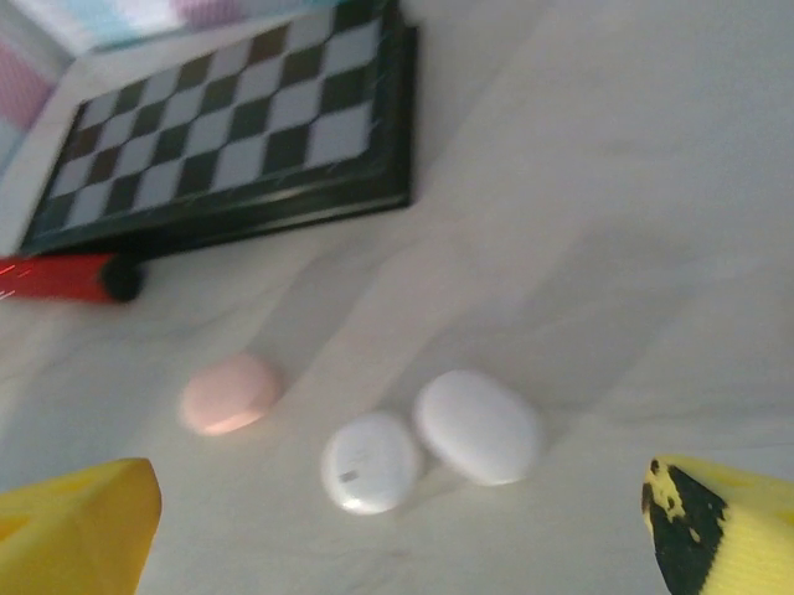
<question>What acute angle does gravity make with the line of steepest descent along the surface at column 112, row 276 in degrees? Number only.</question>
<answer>1</answer>
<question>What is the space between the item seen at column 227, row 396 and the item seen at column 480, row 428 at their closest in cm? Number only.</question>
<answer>10</answer>
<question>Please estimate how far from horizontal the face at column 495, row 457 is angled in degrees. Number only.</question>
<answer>7</answer>
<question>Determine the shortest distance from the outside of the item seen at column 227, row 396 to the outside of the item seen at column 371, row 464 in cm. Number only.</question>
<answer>5</answer>
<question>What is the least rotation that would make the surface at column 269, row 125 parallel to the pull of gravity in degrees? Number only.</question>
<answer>89</answer>
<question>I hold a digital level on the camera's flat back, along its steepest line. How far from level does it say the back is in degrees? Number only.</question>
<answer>34</answer>
